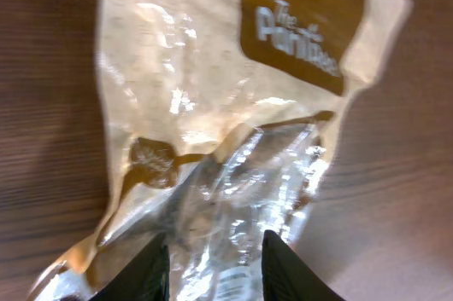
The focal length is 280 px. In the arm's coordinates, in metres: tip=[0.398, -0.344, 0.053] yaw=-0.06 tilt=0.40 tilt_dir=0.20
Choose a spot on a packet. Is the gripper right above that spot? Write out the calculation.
Packet: pixel (235, 71)
Going straight down, the gripper lands at: (189, 202)
Offset right in the image ≈ 0.018 m
Offset up in the image ≈ 0.056 m
Image right, in the arm's axes = (cos(yaw), sin(yaw)) = (cos(-0.06), sin(-0.06)) = (0.998, -0.060)
Image up, in the arm's axes = (-sin(yaw), cos(yaw)) = (0.060, 0.998)
Move = offset right × image right + offset up × image up = 0.018 × (0.998, -0.060) + 0.056 × (0.060, 0.998) = (0.021, 0.055) m
Target = tip + move = (0.398, -0.344) + (0.021, 0.055) = (0.419, -0.289) m
Length of the move = √(0.021² + 0.055²) = 0.059 m
Lined up (within 0.02 m)? 0.059 ≥ 0.02, so no
